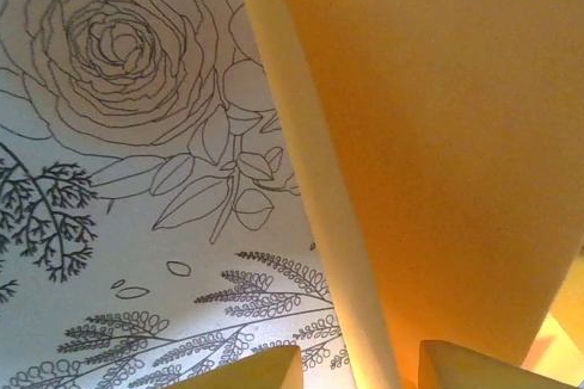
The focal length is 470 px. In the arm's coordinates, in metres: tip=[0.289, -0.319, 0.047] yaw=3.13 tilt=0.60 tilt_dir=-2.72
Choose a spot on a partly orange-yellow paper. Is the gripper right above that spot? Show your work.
Partly orange-yellow paper: pixel (463, 99)
Spot straight below the gripper: (351, 356)
Offset right in the image ≈ 0.025 m
Offset up in the image ≈ 0.052 m
Image right, in the arm's axes = (cos(yaw), sin(yaw)) = (cos(3.13), sin(3.13)) = (-1.000, 0.012)
Image up, in the arm's axes = (-sin(yaw), cos(yaw)) = (-0.012, -1.000)
Move = offset right · image right + offset up · image up = 0.025 · (-1.000, 0.012) + 0.052 · (-0.012, -1.000) = (-0.026, -0.052) m
New position = tip + move = (0.289, -0.319) + (-0.026, -0.052) = (0.263, -0.371) m
Distance to move = √((-0.026)² + (-0.052)²) = 0.058 m
Lined up (within 0.02 m)? 0.058 ≥ 0.02, so no
